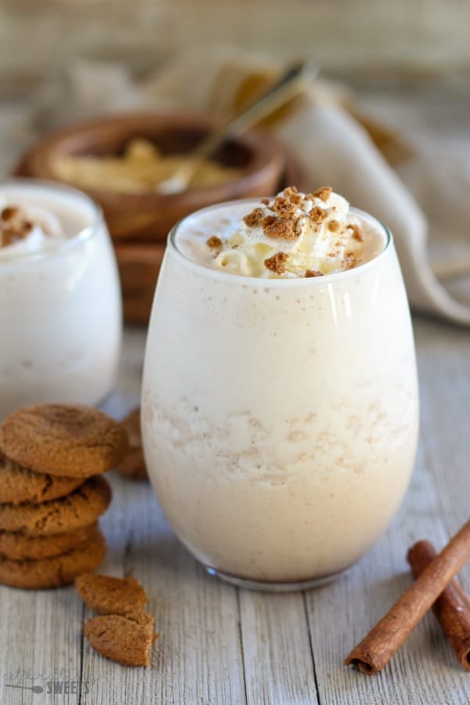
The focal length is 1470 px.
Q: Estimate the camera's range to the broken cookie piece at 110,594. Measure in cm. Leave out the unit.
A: 48.4
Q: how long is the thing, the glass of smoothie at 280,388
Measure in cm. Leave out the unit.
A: 12.6
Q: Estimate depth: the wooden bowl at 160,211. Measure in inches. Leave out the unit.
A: 26.5
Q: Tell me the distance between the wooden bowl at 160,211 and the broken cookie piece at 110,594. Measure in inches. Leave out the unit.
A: 9.3
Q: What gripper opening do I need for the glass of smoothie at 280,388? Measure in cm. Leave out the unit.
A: 8.5
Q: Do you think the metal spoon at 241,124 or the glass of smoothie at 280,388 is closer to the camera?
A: glass of smoothie
